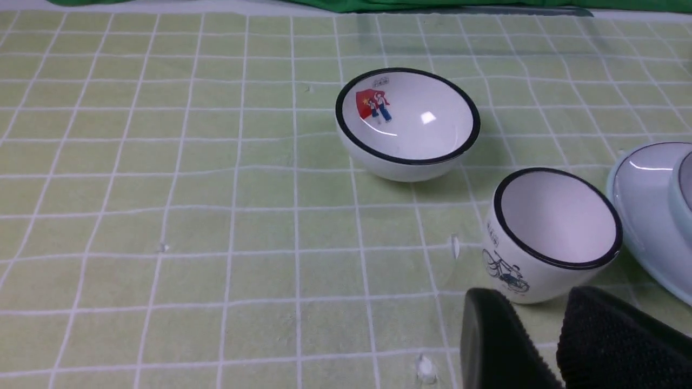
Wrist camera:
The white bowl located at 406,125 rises 5.1 centimeters from the table.
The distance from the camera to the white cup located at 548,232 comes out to 31.8 centimeters.
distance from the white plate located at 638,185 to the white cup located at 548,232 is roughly 12.0 centimeters
